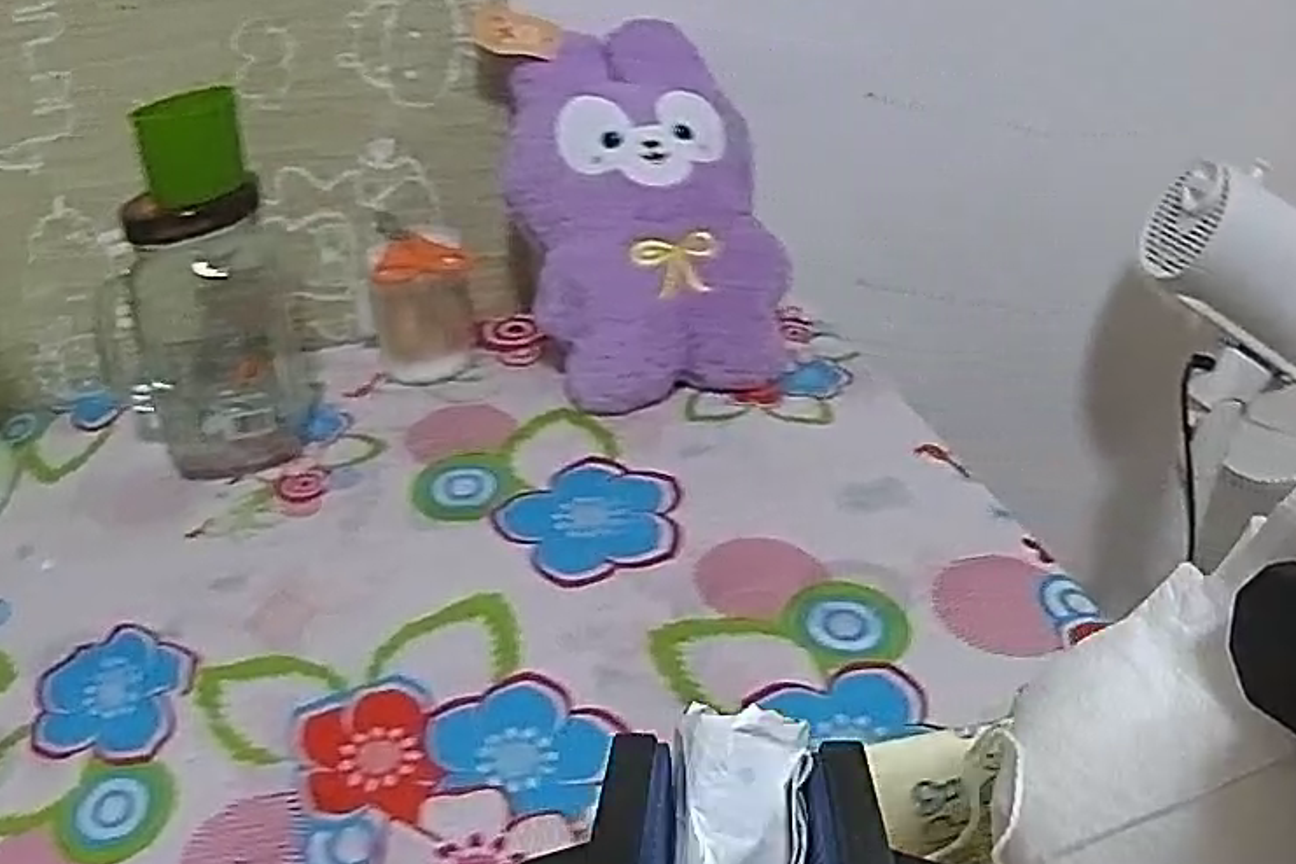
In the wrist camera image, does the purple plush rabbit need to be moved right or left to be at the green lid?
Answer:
left
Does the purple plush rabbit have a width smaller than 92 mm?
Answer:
no
